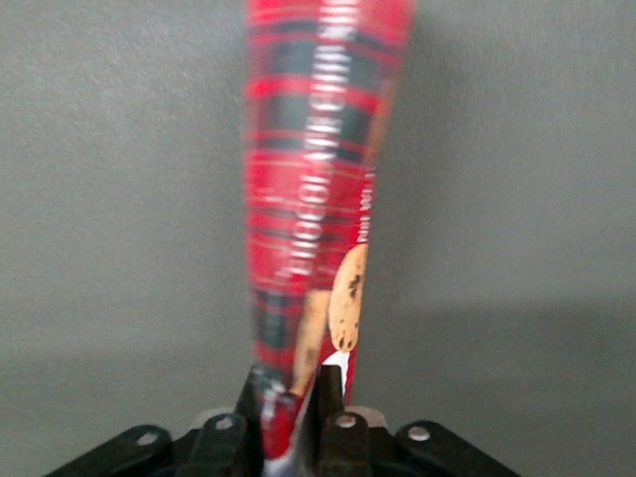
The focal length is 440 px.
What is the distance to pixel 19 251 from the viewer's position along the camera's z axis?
0.204m

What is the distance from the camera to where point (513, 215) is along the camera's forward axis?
19.2 centimetres

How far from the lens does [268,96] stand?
114mm

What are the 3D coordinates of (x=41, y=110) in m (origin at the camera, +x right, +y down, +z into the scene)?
(-0.122, -0.056, 0.194)

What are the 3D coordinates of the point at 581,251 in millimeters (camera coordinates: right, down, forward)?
(118, 6, 192)

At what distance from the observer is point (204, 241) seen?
0.199 meters

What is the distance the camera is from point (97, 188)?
19.8 centimetres

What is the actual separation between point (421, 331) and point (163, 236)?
0.126 meters

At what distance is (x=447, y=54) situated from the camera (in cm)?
18.4

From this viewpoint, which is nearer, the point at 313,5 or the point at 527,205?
the point at 313,5

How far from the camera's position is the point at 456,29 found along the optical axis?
0.183 m

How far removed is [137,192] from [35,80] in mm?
65

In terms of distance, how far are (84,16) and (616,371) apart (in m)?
0.285

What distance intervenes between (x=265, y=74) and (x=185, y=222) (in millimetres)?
102

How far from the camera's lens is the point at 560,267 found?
194 millimetres

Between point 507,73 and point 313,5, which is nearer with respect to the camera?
point 313,5
